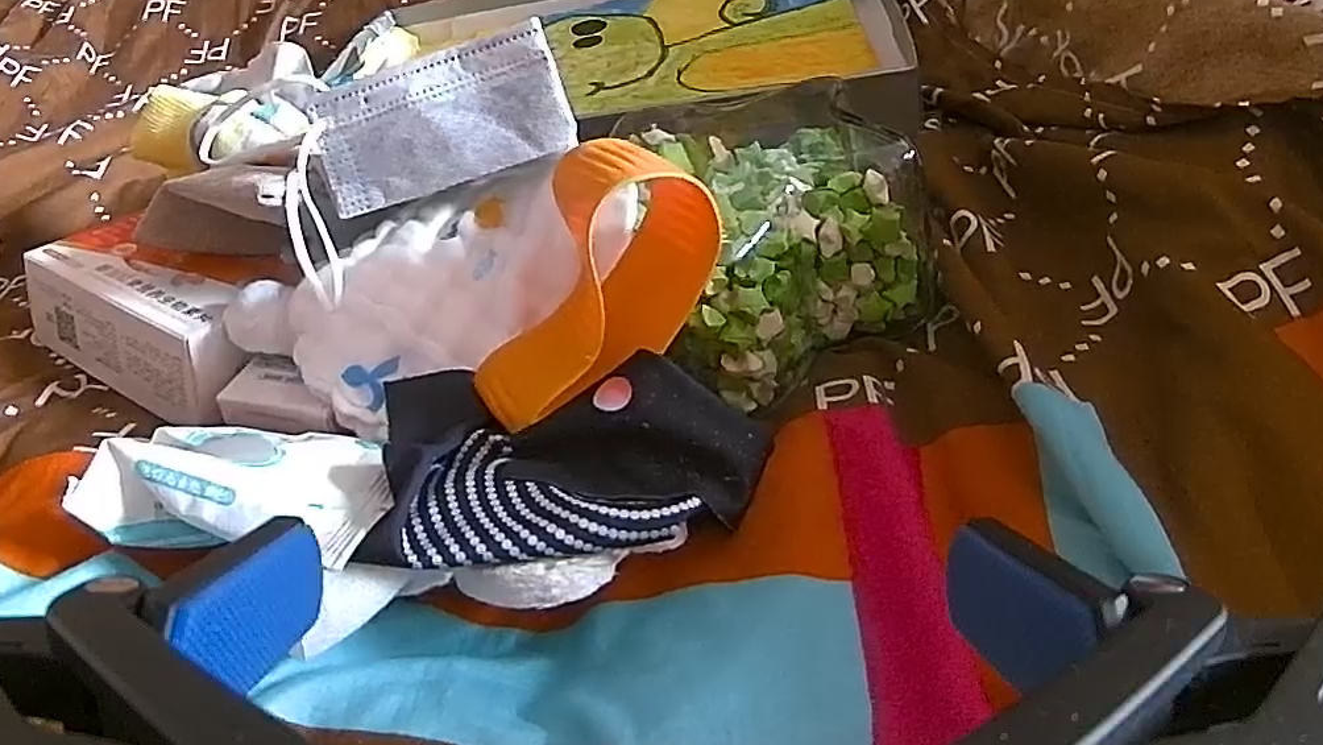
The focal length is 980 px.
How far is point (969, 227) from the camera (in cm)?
37.1
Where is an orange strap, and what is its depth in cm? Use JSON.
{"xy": [608, 282], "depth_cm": 29.7}
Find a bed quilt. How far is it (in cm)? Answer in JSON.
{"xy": [1214, 218], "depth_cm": 28.6}
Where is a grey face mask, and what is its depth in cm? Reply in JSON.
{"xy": [436, 132], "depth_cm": 32.7}
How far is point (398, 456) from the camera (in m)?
0.284
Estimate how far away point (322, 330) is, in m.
0.321
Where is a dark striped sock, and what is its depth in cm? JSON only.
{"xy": [543, 496], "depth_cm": 25.6}
